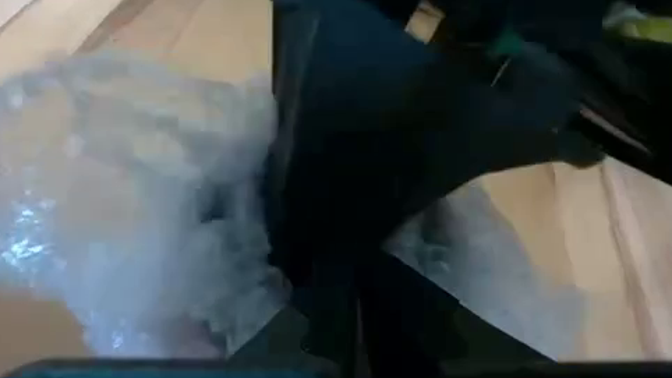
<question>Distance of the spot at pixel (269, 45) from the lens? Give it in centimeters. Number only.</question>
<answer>30.9</answer>
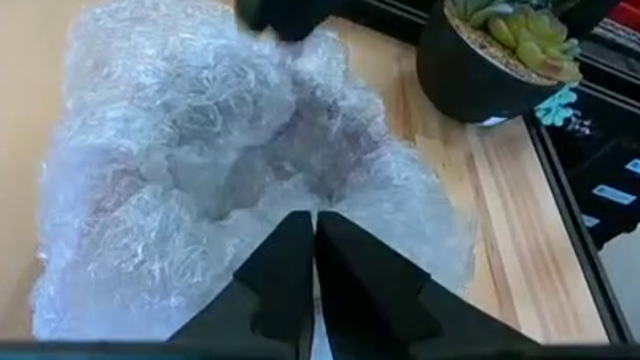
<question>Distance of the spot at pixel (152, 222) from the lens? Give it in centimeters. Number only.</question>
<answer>12.4</answer>
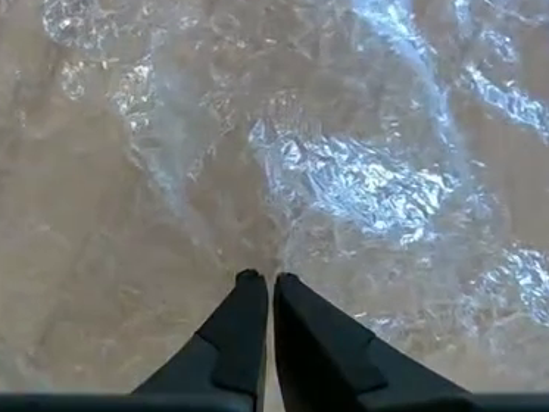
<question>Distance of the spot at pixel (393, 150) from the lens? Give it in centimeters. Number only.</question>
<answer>15.4</answer>
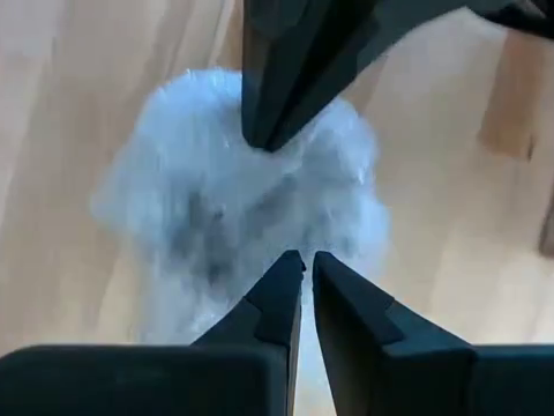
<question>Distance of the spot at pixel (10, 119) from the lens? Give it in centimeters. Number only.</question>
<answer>20.2</answer>
